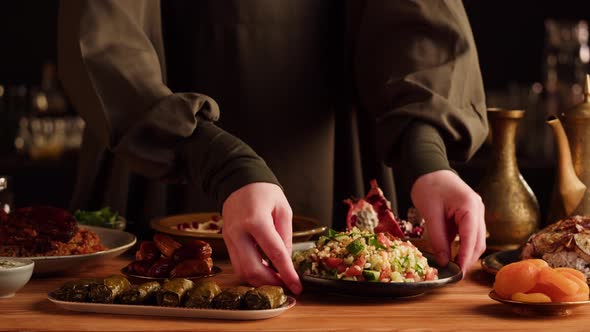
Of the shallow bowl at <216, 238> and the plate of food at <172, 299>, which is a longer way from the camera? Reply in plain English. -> Between the shallow bowl at <216, 238> and the plate of food at <172, 299>, the greater distance from the camera belongs to the shallow bowl.
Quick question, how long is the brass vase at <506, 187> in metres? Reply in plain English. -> In the real world, the longest dimension of the brass vase at <506, 187> is about 0.22 m.
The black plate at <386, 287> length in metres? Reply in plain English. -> In the real world, the longest dimension of the black plate at <386, 287> is about 0.20 m.
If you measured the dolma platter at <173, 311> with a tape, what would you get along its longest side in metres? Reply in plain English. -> Measured along its longest side, the dolma platter at <173, 311> is about 0.30 m.
